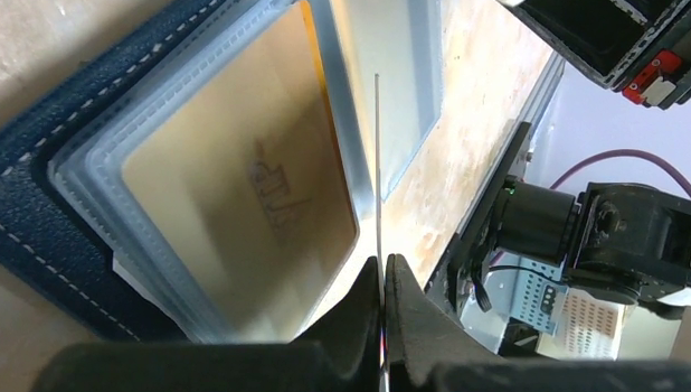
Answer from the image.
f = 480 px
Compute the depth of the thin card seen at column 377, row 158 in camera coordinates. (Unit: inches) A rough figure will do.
6
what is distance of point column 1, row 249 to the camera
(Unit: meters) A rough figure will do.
0.07
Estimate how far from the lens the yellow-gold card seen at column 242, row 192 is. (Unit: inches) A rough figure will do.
4
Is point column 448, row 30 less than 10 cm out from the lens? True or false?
false
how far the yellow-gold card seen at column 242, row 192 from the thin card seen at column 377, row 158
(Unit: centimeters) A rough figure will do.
6
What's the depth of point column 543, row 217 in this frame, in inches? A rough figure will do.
15
